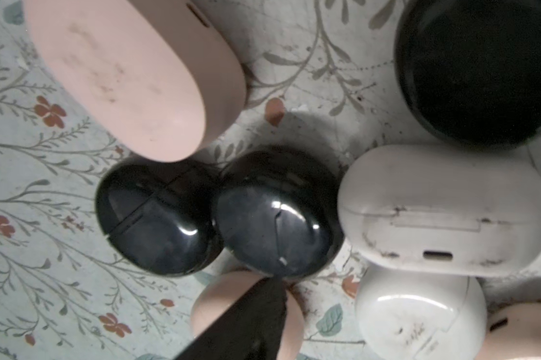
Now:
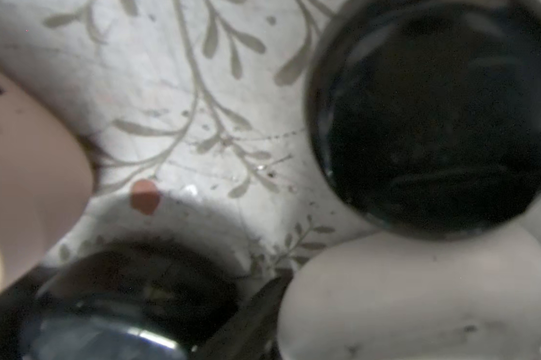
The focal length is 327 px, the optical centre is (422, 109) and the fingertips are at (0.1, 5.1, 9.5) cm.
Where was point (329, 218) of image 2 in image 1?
[397, 136]
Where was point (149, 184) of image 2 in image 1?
[278, 102]
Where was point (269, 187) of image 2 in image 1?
[357, 108]
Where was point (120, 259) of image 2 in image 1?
[263, 153]
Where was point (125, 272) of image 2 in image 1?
[270, 161]
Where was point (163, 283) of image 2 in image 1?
[296, 170]
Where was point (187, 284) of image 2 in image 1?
[310, 174]
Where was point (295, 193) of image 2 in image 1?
[375, 114]
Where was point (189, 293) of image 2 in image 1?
[311, 181]
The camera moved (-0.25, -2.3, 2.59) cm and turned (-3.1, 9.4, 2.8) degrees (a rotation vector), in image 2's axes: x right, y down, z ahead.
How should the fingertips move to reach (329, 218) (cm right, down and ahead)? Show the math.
Match in image 1: (397, 136)
Lens distortion: small
Without the rotation = (397, 136) rotated by (3.1, -9.4, -2.8) degrees = (343, 121)
Disparity in y = 121 - 218 = -97 px
Pixels from centre = 121 - 109 = 12 px
Depth = (focal length * move down - pixels from centre * move ahead) / disparity = (327 * (-2.3) - 12 * 2.59) / (-97) = (-752.1 - 31.08) / (-97) = -783.18 / (-97) = 8.1 cm
Right of the camera: about -2.3 cm
Down from the camera: about 2.5 cm
From the fingertips = (right, down, depth) - fingertips = (-2.3, 2.5, 8.1) - (0.1, 5.1, 9.5) = (-2.4, -2.6, -1.4) cm
If I closed now, would that point be between the fingertips? no
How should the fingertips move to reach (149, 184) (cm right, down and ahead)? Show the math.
Match in image 1: (278, 102)
Lens distortion: small
Without the rotation = (278, 102) rotated by (3.1, -9.4, -2.8) degrees = (207, 92)
Disparity in y = 92 - 184 = -92 px
Pixels from centre = 92 - 109 = -17 px
Depth = (focal length * move down - pixels from centre * move ahead) / disparity = (327 * (-2.3) - (-17) * 2.59) / (-92) = (-752.1 - (-44.03)) / (-92) = -708.07 / (-92) = 7.7 cm
Right of the camera: about -6.4 cm
Down from the camera: about 1.6 cm
From the fingertips = (right, down, depth) - fingertips = (-6.4, 1.6, 7.7) - (0.1, 5.1, 9.5) = (-6.5, -3.5, -1.8) cm
If I closed now, would that point be between the fingertips? no
